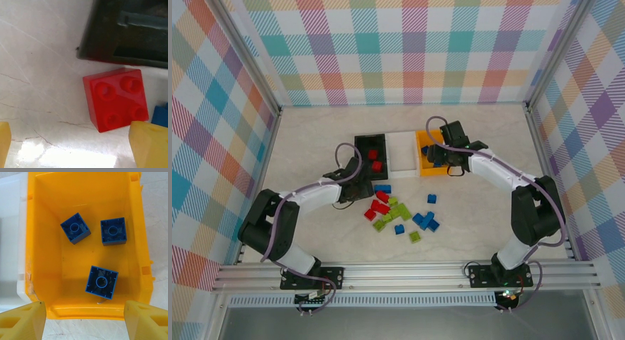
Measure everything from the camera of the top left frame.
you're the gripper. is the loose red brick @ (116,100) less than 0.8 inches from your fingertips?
no
